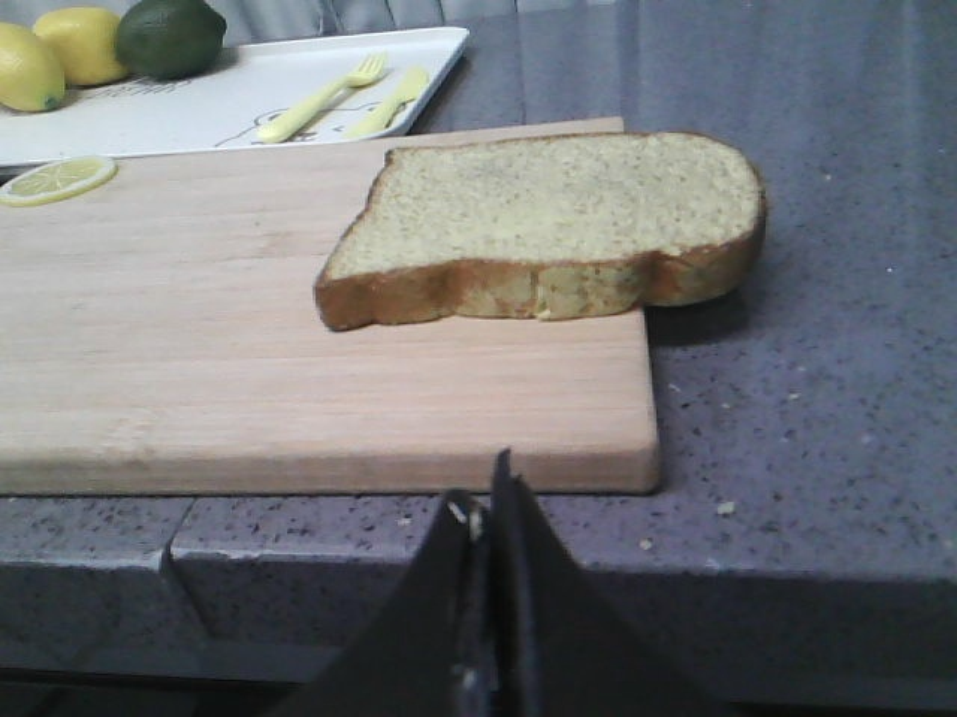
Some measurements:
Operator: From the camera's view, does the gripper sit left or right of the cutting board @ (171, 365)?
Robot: Right.
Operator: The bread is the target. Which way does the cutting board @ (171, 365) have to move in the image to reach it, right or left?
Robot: Right.
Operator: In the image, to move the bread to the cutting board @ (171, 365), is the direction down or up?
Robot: Down.
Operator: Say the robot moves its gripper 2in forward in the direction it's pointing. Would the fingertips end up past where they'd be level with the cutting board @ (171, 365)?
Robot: No.
